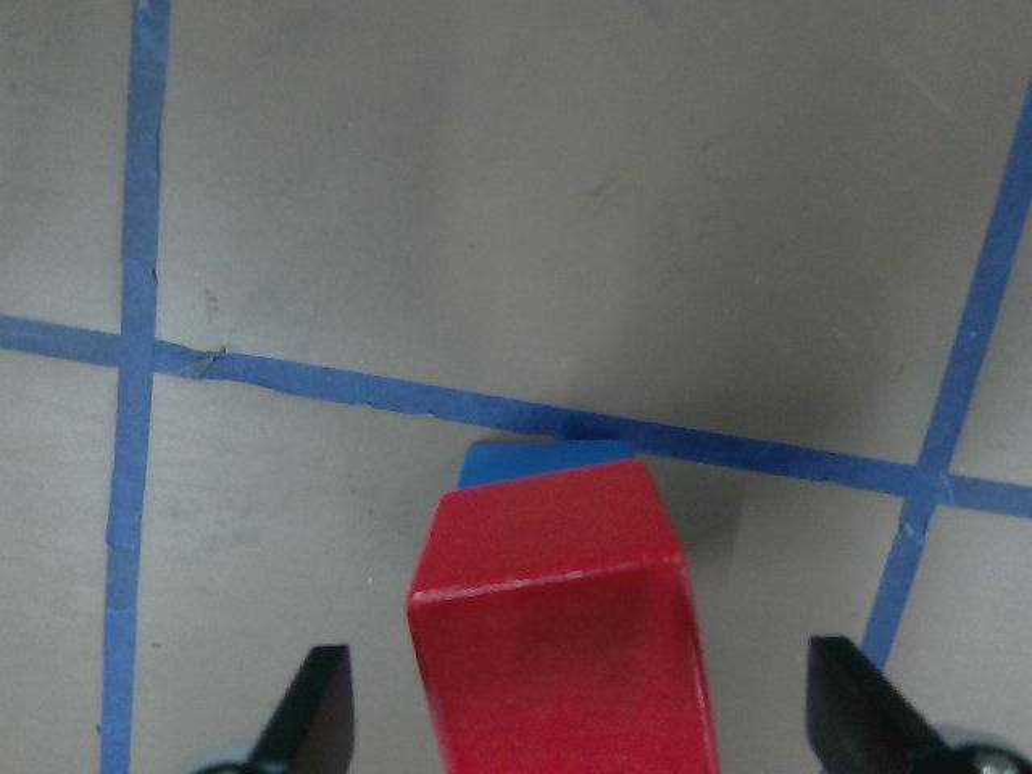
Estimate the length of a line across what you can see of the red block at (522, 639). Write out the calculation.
Actual size: about 4.8 cm
Edges: (416, 656), (693, 613)
Size in the image = sqrt((693 - 416)^2 + (656 - 613)^2) = 280 px
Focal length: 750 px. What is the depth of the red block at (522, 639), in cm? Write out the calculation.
Depth = focal length * actual size / size in the image = 750 * 4.8 / 280 = 12.9 cm
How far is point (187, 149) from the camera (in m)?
0.204
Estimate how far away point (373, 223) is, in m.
0.208
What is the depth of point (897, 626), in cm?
23.4
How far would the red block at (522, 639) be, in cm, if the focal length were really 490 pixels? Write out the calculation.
Depth = focal length * actual size / size in the image = 490 * 4.8 / 280 = 8.4 cm
